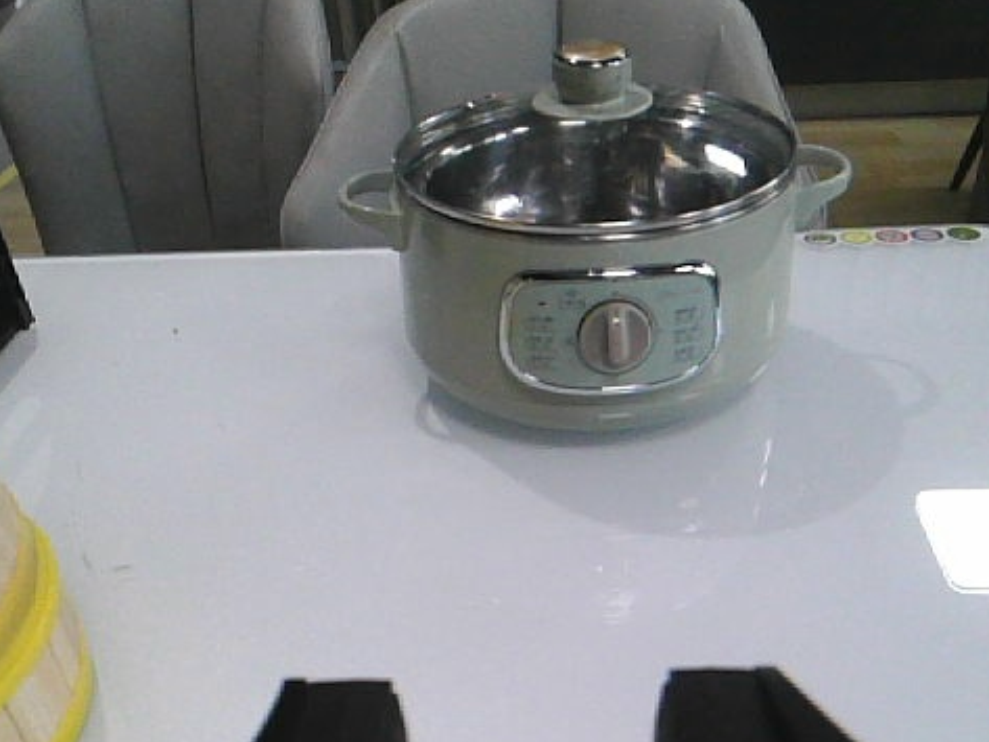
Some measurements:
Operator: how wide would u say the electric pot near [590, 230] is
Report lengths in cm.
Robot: 25.6 cm.
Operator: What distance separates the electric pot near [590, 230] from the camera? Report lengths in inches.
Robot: 20.8 in.
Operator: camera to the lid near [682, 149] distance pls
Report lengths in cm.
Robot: 59.4 cm.
